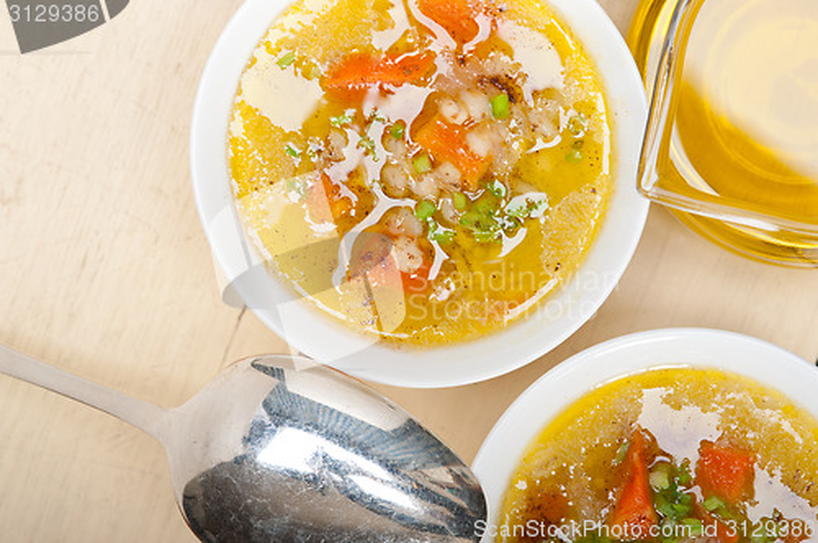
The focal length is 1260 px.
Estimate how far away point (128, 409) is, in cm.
29.8
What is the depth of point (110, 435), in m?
0.31
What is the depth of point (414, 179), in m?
0.30
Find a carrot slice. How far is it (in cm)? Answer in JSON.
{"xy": [378, 71], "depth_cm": 29.5}
